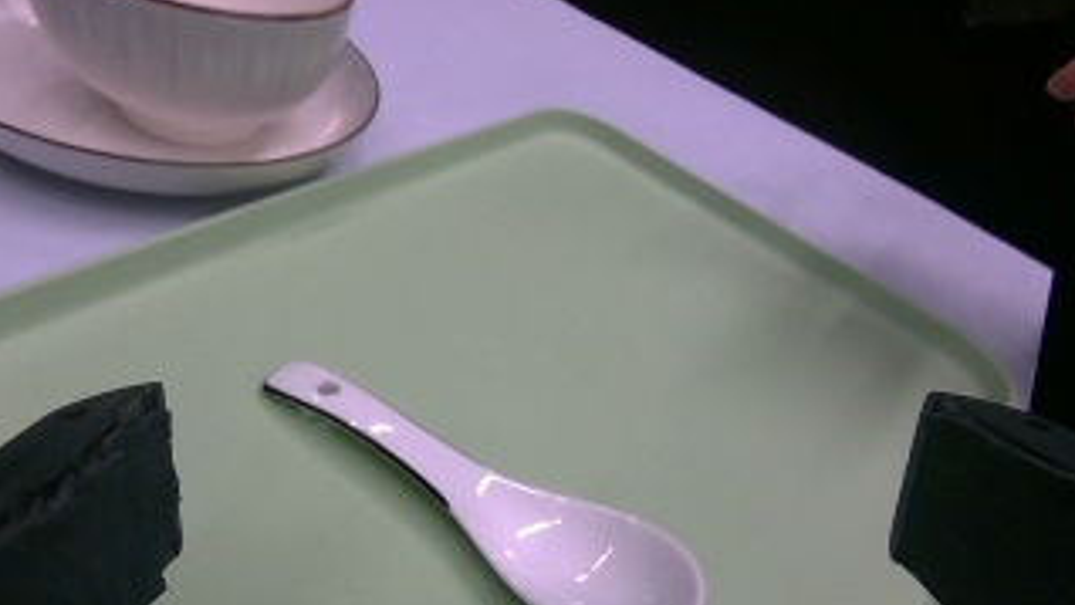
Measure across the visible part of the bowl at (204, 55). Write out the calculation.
True size: about 9.0 cm
Edges: (69, 64), (332, 64)
Apparent size = 332 - 69 = 263 px
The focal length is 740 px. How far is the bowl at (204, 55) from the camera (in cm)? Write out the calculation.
Distance = focal length * true size / apparent size = 740 * 9.0 / 263 = 25.3 cm
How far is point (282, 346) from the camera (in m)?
0.235
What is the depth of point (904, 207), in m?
0.483
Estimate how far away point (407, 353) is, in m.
0.250
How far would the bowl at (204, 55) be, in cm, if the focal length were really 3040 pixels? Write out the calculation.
Distance = focal length * true size / apparent size = 3040 * 9.0 / 263 = 104.0 cm
